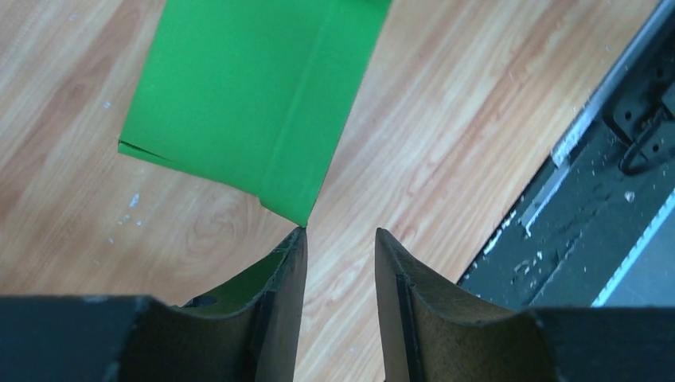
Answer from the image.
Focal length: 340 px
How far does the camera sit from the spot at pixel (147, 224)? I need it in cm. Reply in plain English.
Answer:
The depth of the spot at pixel (147, 224) is 20.0 cm.
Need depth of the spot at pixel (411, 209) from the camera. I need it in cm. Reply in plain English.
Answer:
The depth of the spot at pixel (411, 209) is 23.8 cm.
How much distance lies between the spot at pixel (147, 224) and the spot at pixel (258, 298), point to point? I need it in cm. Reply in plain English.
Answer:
The distance from the spot at pixel (147, 224) to the spot at pixel (258, 298) is 15.8 cm.
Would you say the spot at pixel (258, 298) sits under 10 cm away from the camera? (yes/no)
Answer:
Yes
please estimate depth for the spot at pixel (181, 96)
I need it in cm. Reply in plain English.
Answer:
In camera coordinates, the spot at pixel (181, 96) has a depth of 16.3 cm.
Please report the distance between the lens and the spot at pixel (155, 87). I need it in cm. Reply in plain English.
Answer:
The image puts the spot at pixel (155, 87) at a depth of 16.3 cm.
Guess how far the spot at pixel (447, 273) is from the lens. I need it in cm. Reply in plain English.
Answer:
Along the camera's viewing axis, the spot at pixel (447, 273) is 25.4 cm out.
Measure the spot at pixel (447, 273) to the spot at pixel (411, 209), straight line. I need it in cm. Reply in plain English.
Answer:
From the spot at pixel (447, 273) to the spot at pixel (411, 209) it is 5.9 cm.
